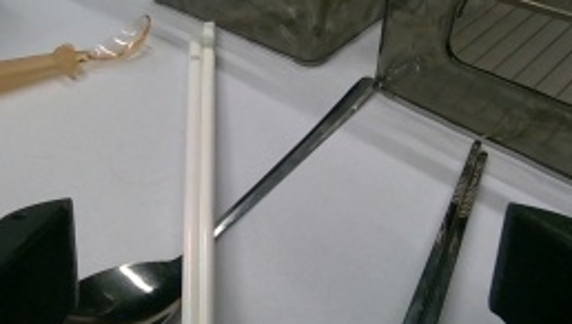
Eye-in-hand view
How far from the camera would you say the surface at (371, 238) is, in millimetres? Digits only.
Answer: 183
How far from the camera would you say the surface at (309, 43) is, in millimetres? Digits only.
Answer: 255
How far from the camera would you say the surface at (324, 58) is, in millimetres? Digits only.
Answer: 266
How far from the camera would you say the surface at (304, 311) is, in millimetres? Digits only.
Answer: 163
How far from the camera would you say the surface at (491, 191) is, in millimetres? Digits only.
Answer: 199
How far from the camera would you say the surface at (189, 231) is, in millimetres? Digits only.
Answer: 172
